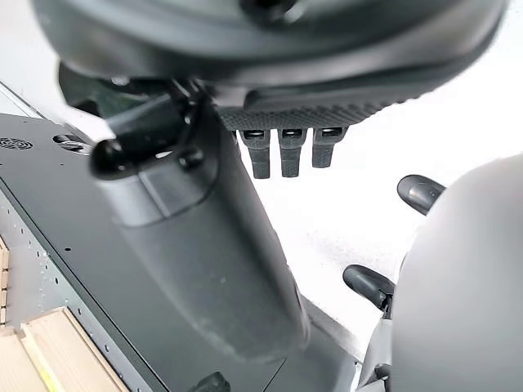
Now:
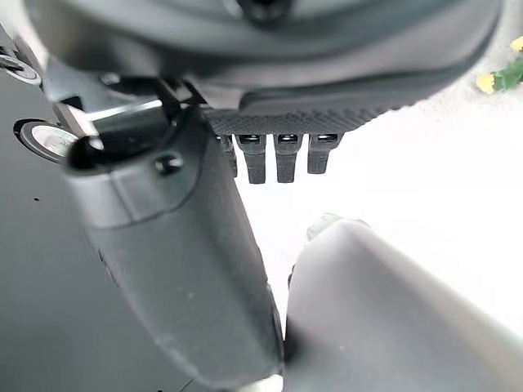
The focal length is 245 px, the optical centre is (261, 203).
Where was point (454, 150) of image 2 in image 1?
hidden
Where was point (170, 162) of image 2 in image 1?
moved
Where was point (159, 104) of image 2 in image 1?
moved
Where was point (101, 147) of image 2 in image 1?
on the gripper
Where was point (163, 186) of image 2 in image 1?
moved
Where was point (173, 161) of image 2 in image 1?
moved
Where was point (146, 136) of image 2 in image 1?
on the gripper
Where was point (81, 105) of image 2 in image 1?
on the gripper
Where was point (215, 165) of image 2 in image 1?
on the gripper
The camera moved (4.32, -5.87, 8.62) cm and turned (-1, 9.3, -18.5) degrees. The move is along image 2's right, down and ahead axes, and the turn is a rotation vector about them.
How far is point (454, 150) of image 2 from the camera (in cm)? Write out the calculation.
Match in image 1: hidden, so can't triangulate
Estimated depth ≈ 40.9 cm
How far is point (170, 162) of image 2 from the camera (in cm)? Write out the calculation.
Match in image 1: it moved, so can't triangulate
Estimated depth ≈ 5.1 cm
